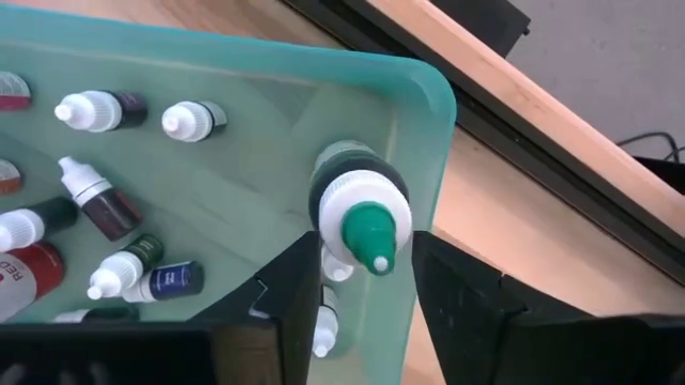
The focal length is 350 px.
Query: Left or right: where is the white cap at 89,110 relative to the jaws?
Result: left
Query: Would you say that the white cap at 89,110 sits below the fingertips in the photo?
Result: no
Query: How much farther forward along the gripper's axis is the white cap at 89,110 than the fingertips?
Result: 4.9 centimeters
